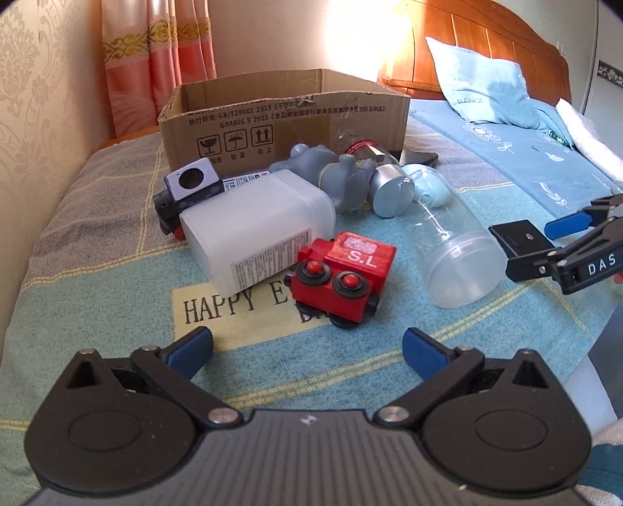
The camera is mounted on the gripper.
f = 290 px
<question>Camera-frame coordinates of the red toy train (x right, y down, z forward), in cm?</question>
<answer>(1.5, 0.8, 14.6)</answer>
